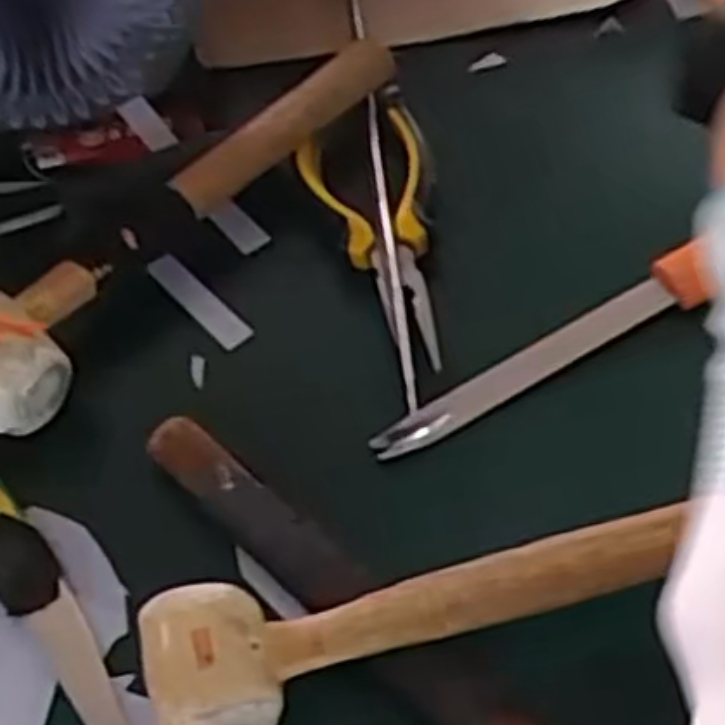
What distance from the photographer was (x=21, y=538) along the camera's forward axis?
0.432 metres

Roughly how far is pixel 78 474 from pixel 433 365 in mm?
155

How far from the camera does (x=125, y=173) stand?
0.541 metres

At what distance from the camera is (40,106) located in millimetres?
567

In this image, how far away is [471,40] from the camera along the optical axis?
604 mm

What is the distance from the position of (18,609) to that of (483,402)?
202 millimetres

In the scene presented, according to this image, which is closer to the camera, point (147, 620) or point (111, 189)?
point (147, 620)

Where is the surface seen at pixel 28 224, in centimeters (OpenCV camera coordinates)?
(-15.5, -6.4, 53.0)

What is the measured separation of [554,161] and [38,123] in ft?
0.858

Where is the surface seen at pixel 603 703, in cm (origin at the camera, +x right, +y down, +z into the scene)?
(8.4, 11.8, 37.8)

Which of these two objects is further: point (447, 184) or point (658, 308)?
point (447, 184)

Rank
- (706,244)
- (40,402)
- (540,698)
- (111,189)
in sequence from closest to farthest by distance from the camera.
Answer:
(706,244) → (540,698) → (40,402) → (111,189)

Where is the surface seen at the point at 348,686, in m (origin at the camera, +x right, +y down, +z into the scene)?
(-0.005, 0.115, 0.390)

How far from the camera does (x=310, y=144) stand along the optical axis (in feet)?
1.769

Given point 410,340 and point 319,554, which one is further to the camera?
point 410,340

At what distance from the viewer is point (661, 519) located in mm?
396

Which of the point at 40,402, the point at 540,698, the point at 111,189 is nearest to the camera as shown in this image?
the point at 540,698

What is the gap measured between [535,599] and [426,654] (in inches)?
1.71

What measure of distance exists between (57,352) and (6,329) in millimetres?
21

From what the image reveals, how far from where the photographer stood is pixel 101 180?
54.1cm

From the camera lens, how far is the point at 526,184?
59.1cm

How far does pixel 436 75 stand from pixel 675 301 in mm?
184

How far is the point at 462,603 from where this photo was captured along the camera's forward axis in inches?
15.23
